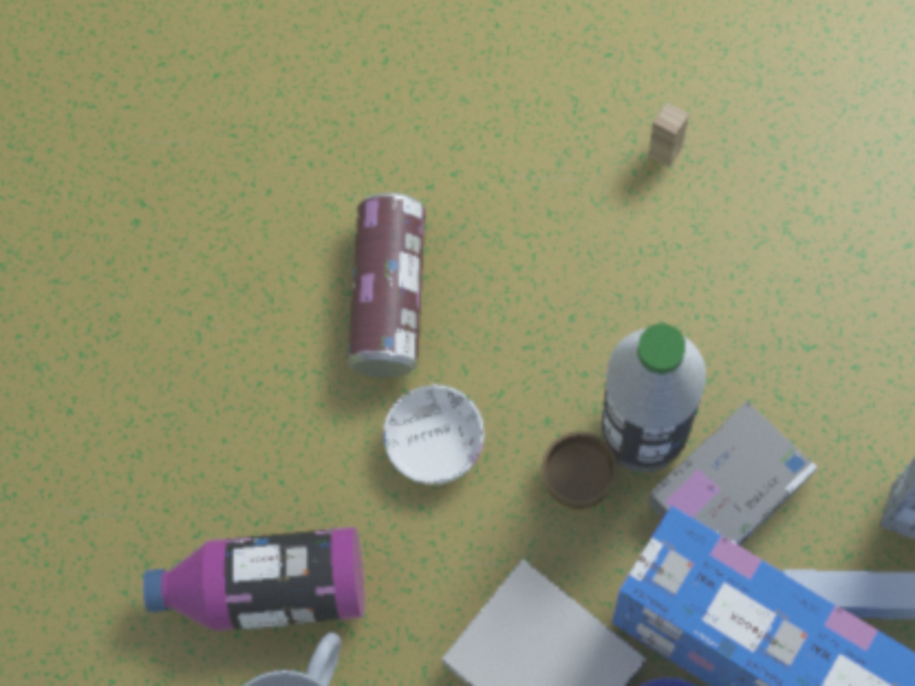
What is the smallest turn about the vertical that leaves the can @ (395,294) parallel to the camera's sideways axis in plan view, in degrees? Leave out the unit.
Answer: 88
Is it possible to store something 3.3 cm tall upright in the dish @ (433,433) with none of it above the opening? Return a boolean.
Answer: False
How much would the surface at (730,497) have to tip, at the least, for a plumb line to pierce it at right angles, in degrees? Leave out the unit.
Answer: 0
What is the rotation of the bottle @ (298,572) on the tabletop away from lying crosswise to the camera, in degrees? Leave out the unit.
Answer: 5
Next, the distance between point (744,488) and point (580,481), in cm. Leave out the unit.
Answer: 11.9
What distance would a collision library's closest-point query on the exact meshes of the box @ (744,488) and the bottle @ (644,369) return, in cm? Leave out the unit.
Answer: 0.8
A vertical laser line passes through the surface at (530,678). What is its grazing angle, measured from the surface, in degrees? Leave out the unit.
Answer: 90
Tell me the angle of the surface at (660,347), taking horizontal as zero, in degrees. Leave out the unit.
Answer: 0
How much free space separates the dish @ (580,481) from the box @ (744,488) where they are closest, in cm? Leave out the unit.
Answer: 2.6
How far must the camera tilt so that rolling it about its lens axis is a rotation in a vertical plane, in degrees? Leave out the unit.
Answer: 71
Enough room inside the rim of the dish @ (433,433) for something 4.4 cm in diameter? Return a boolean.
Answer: True
